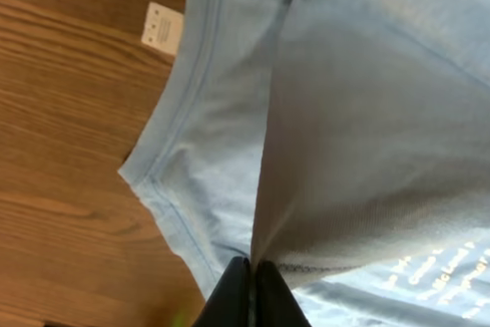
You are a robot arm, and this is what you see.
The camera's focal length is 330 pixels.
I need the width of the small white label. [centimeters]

2.3

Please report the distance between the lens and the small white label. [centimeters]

19.8

